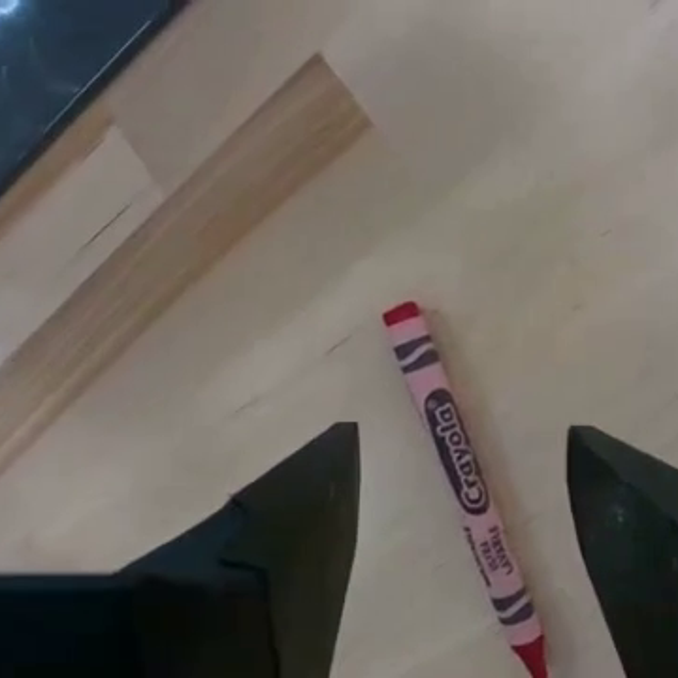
<question>how far is the red crayon away from the gripper tips</question>
<answer>I'd put it at 34mm.</answer>
